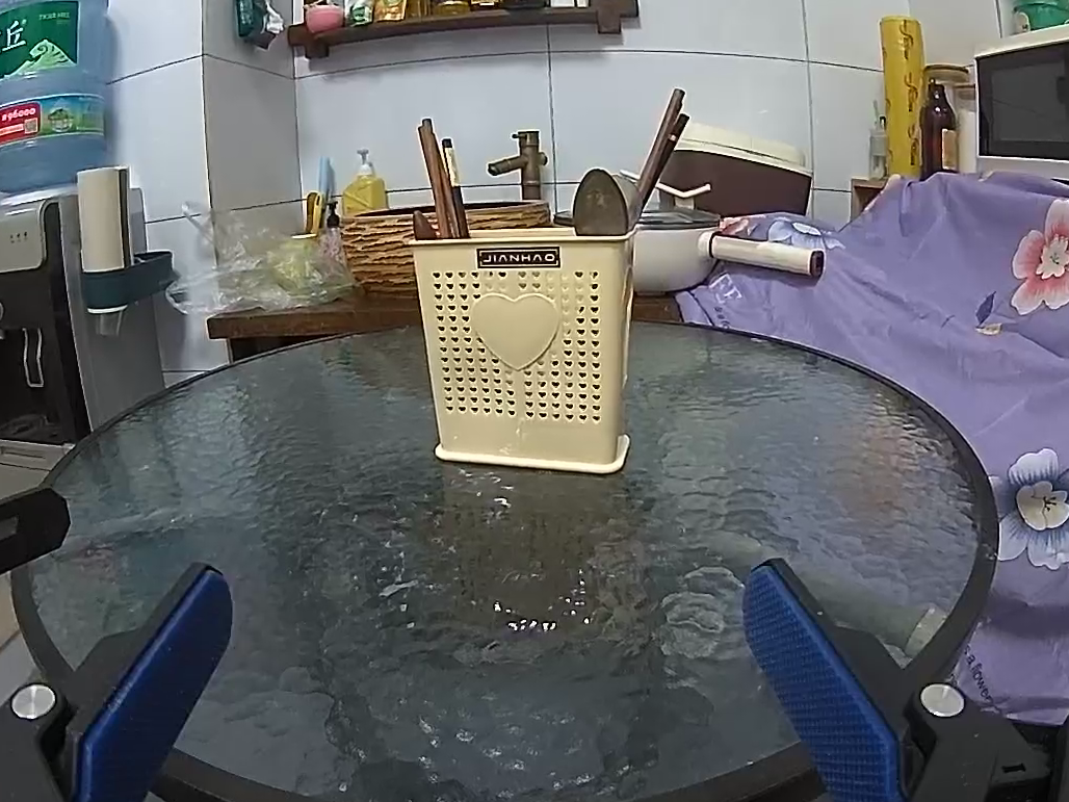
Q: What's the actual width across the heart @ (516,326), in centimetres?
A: 5.2 cm.
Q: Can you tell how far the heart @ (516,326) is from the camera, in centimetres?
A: 40.7 cm.
